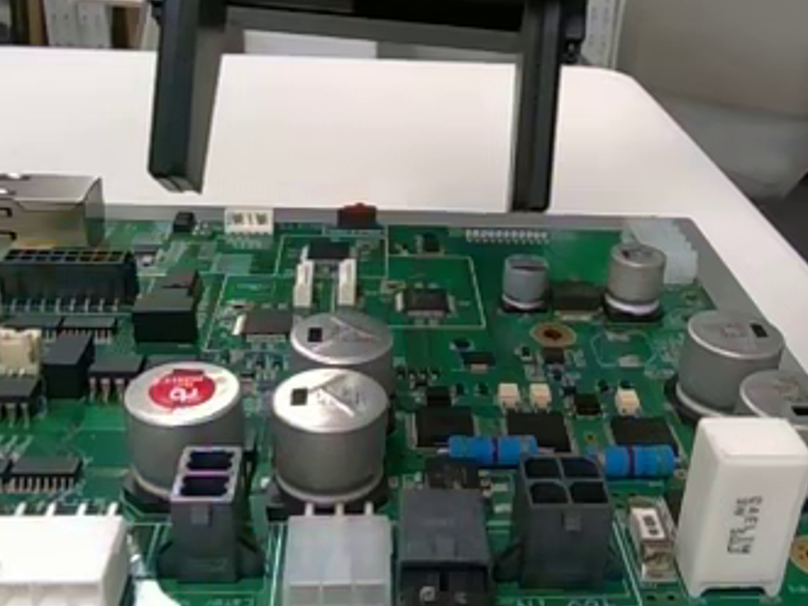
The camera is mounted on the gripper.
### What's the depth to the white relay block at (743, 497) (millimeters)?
130 millimeters.

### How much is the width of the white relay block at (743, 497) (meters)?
0.015 meters.

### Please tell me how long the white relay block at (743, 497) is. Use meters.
0.025 meters.

